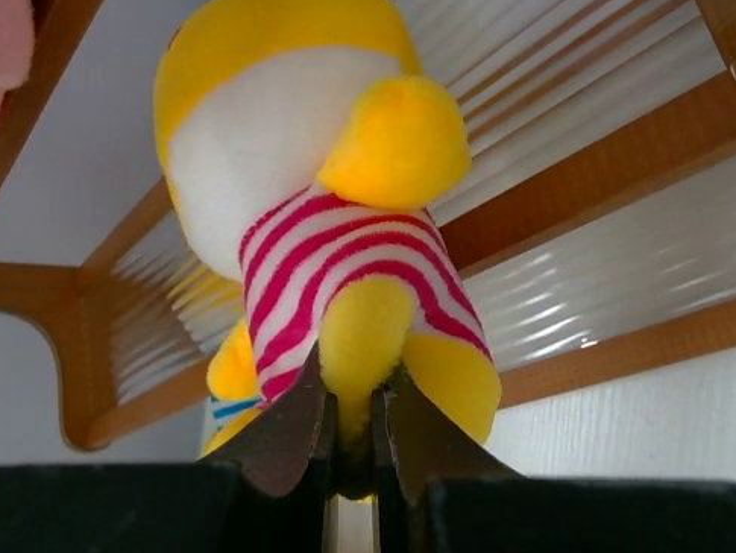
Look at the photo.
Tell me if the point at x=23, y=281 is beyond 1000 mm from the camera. no
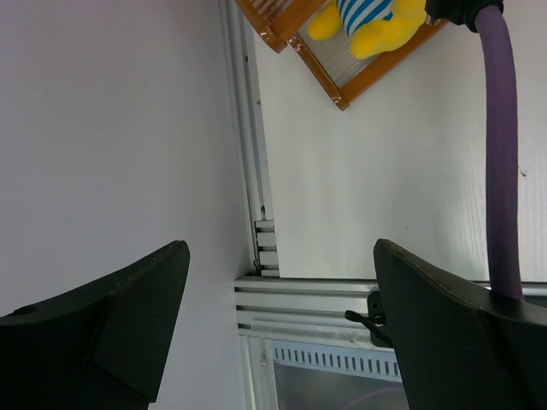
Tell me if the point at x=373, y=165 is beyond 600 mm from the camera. no
